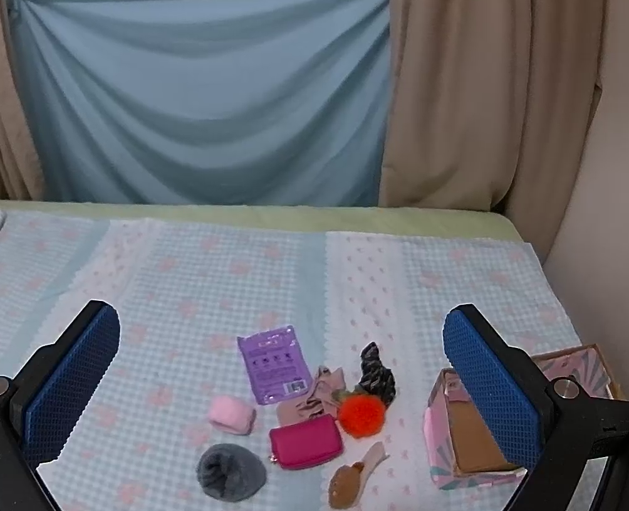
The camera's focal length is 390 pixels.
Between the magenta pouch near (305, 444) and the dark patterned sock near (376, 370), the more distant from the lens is the dark patterned sock.
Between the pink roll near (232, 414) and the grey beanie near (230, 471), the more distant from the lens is the pink roll.
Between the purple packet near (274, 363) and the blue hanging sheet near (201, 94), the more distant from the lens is the blue hanging sheet.
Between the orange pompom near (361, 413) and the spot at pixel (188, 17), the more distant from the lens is the spot at pixel (188, 17).
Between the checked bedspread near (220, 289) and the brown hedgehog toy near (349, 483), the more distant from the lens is the checked bedspread.
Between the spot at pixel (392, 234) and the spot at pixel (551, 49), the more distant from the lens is the spot at pixel (392, 234).
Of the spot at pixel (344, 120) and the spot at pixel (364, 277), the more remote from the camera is the spot at pixel (344, 120).
